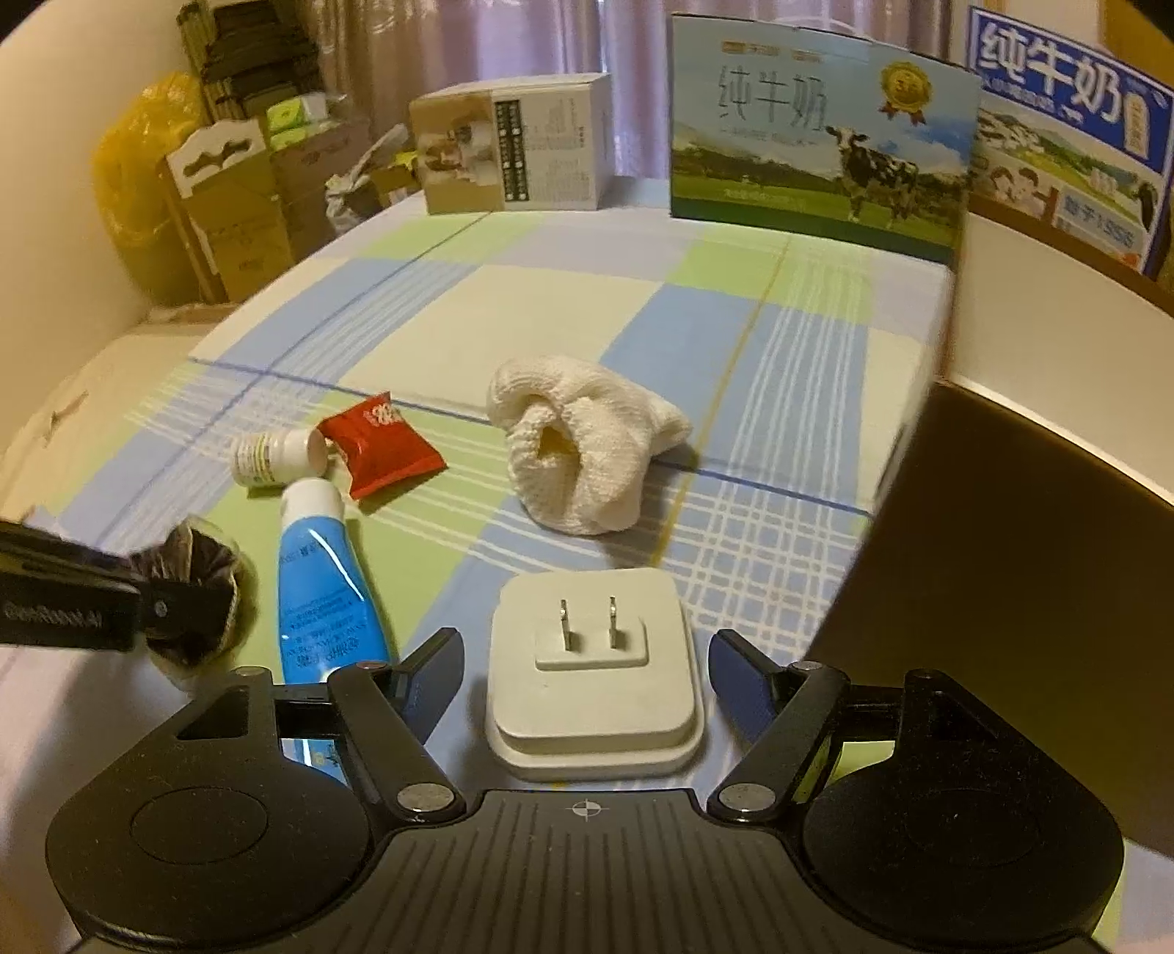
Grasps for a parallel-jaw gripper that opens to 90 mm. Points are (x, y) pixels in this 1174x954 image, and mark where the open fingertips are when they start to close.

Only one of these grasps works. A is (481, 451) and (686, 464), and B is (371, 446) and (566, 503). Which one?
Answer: A

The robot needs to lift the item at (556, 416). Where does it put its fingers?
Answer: [[476, 412], [680, 472]]

